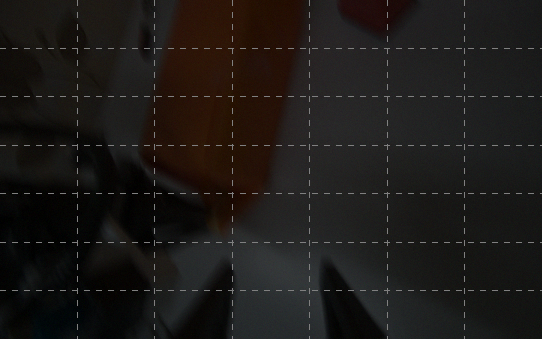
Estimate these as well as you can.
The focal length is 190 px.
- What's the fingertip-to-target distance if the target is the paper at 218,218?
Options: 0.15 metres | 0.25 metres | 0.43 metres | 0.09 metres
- 0.15 metres
